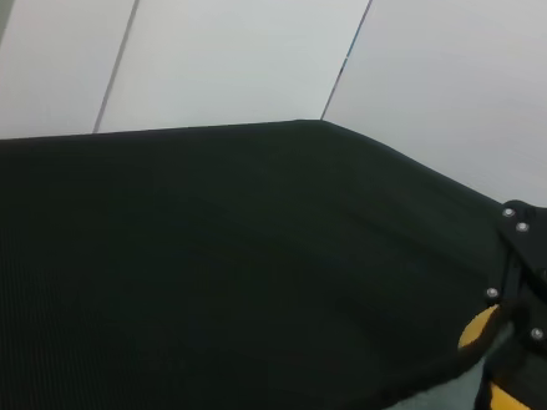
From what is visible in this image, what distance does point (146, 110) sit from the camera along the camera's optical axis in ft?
1.961

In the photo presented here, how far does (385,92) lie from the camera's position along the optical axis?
0.837 meters

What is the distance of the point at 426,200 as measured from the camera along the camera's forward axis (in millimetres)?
742

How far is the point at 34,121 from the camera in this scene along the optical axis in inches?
19.85

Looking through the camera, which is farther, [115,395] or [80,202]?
[80,202]

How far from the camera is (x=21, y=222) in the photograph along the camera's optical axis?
1.327 feet

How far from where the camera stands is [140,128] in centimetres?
60.1

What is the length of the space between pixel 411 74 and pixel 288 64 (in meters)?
0.147

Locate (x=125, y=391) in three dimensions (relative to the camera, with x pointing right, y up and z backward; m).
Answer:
(-0.059, -0.075, -0.308)

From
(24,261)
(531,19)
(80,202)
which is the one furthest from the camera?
(531,19)

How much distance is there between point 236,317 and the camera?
39.6 cm

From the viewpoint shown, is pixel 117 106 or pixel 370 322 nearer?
pixel 370 322

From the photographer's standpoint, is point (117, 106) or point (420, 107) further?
point (420, 107)

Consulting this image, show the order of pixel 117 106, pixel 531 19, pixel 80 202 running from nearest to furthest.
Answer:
pixel 80 202 < pixel 117 106 < pixel 531 19

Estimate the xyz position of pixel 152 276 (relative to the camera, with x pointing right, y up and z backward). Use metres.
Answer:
(-0.064, -0.038, -0.403)

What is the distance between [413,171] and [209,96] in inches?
10.60

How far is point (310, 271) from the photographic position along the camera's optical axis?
0.485 meters

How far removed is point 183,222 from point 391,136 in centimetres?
42.8

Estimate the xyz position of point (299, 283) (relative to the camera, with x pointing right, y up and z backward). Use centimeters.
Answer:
(1.6, -4.8, -46.3)

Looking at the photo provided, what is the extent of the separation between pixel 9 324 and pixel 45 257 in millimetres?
64

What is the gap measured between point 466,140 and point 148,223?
0.461 metres

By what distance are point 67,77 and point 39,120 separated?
3.4 centimetres

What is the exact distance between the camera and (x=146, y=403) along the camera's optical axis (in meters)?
0.307
